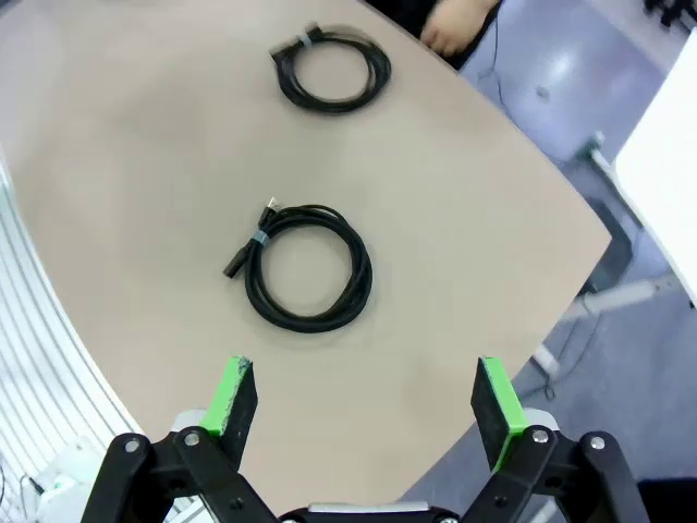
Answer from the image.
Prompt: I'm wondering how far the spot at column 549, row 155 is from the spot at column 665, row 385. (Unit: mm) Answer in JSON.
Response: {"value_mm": 1244}

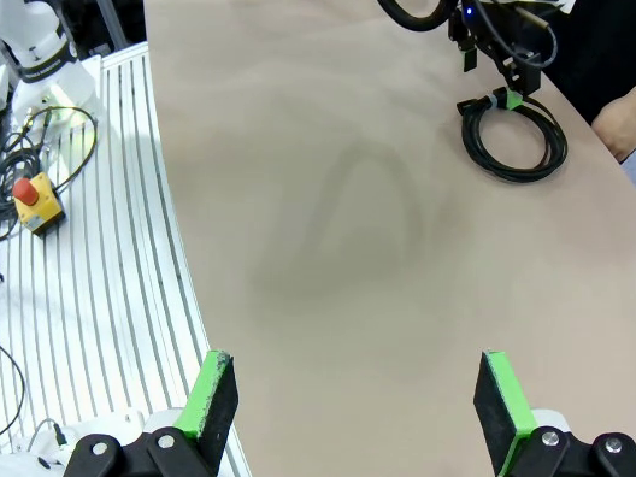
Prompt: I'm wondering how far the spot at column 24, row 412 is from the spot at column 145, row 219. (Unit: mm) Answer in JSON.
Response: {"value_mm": 376}

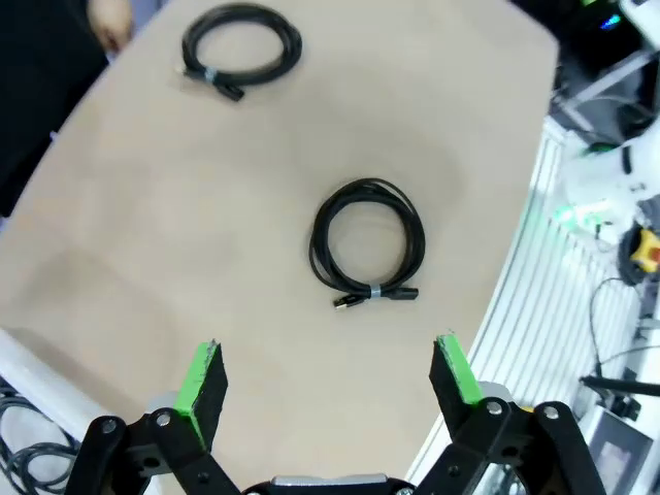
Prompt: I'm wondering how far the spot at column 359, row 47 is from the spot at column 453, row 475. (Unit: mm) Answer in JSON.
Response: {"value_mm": 522}

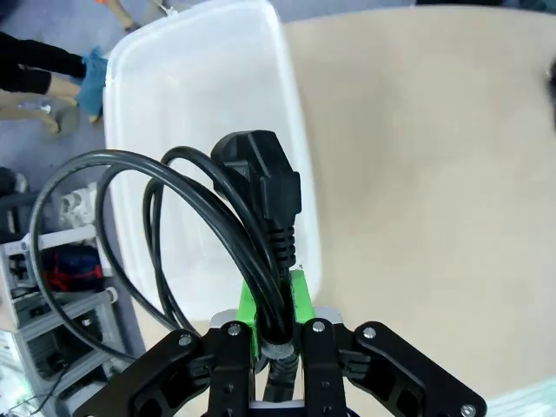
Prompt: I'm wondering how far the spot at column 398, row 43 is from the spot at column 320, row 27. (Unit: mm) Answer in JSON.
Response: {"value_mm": 106}

